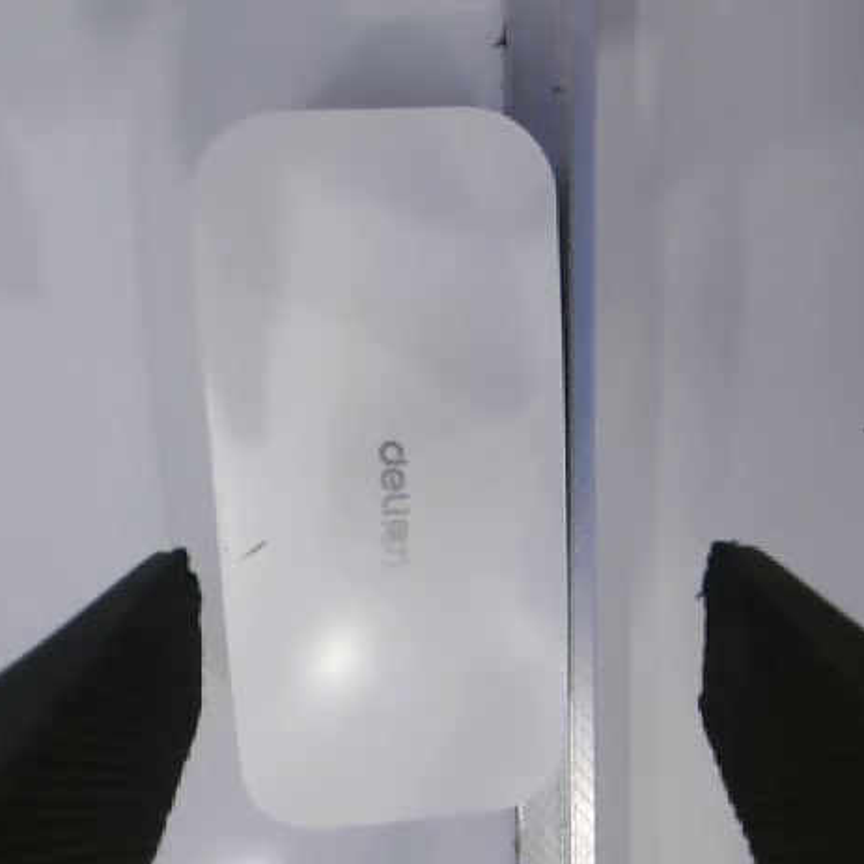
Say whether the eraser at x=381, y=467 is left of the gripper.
Yes.
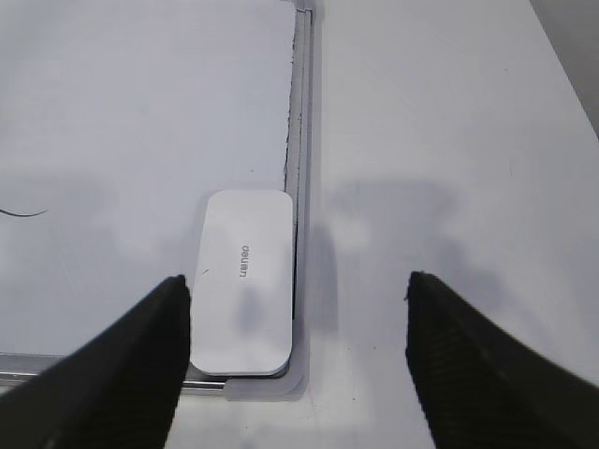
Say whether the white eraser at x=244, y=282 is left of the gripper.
Yes.
